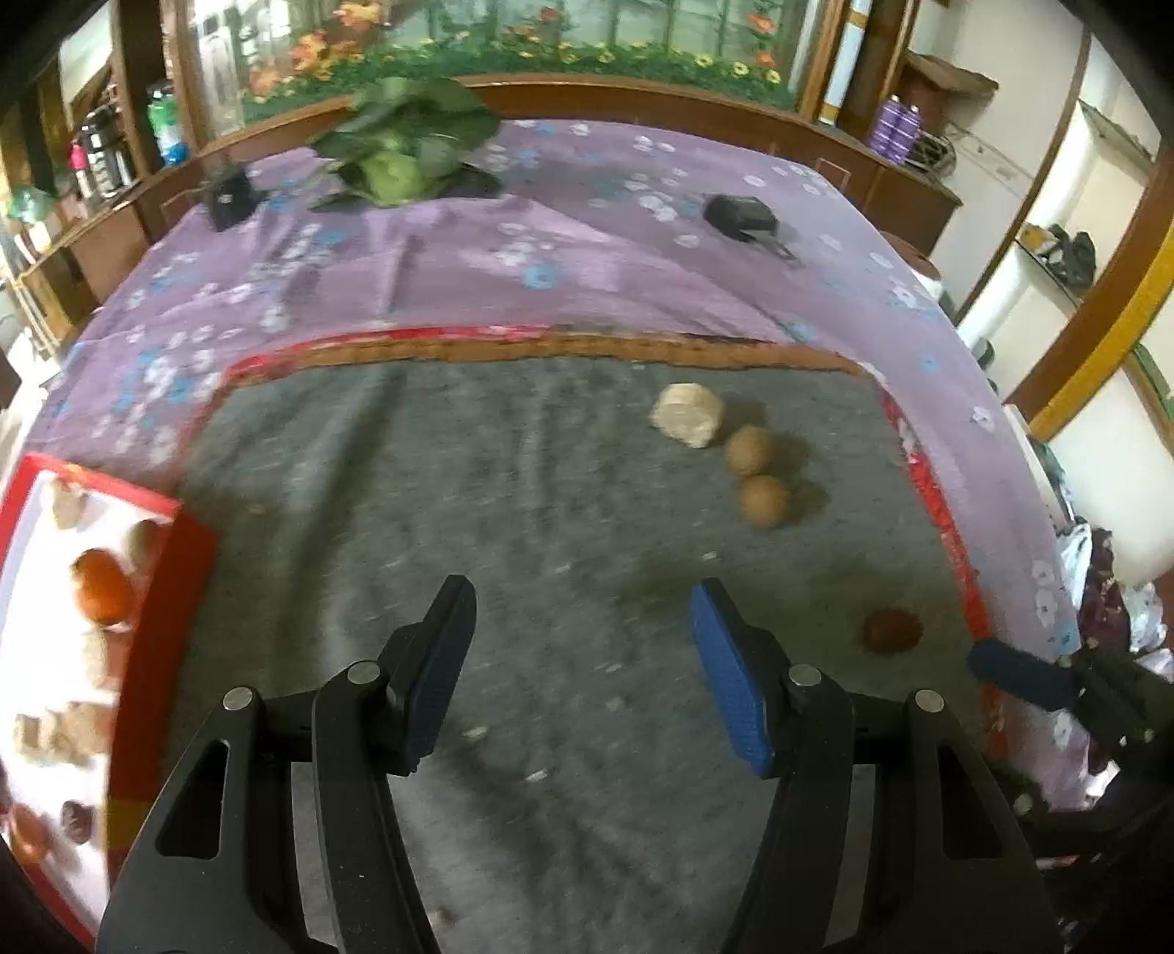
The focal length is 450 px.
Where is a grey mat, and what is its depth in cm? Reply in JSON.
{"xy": [514, 514], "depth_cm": 16.9}
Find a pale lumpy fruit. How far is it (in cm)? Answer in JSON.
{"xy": [688, 415], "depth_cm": 18.2}
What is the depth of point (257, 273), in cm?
25.6
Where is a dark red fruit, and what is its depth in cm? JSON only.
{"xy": [890, 630], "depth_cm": 14.1}
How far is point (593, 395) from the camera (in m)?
0.200
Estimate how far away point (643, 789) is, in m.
0.121
